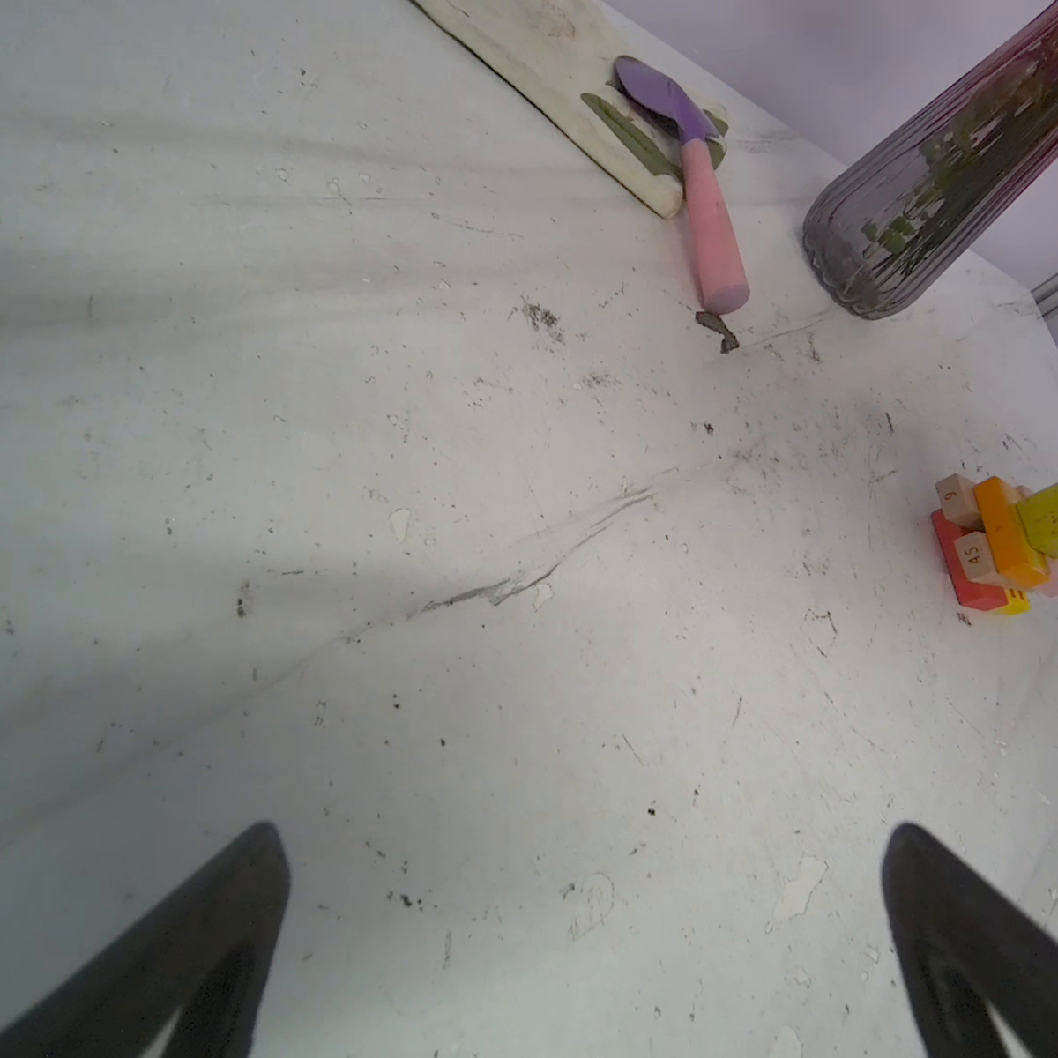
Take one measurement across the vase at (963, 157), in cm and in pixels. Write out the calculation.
Physical size ≈ 8.2 cm
Edge pixels: (919, 112), (1010, 205)
Size in pixels = sqrt((1010 - 919)^2 + (205 - 112)^2) = 130 px
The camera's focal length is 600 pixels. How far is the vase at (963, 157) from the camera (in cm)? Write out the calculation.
Distance from the camera = focal length * physical size / size in pixels = 600 * 8.2 / 130 = 37.8 cm
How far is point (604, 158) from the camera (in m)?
0.347
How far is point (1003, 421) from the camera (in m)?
0.526
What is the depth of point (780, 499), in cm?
31.5
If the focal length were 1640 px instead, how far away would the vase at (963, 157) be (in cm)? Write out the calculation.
Distance from the camera = focal length * physical size / size in pixels = 1640 * 8.2 / 130 = 103.4 cm
